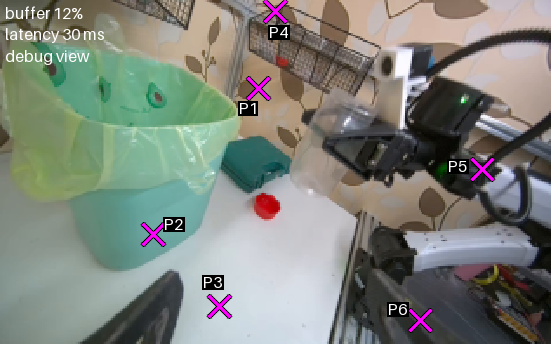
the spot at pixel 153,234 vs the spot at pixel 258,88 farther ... spot at pixel 258,88
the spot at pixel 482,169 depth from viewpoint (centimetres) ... 27.8
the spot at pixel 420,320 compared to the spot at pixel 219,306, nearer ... spot at pixel 420,320
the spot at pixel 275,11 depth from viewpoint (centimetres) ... 68.5
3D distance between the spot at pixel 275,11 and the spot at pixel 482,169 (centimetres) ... 73.4
